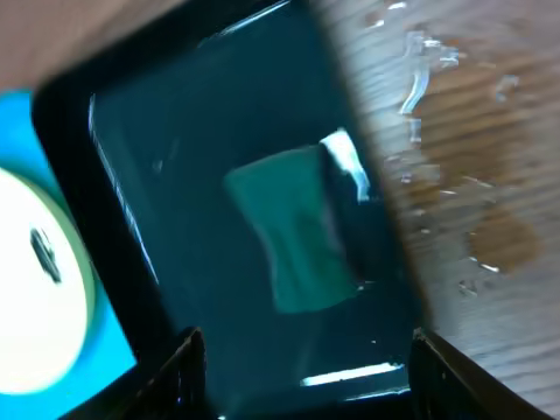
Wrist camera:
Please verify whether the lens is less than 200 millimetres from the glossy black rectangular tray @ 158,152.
Nope

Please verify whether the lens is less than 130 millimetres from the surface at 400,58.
Nope

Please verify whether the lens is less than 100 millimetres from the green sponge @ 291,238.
Nope

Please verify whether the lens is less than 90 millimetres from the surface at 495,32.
Nope

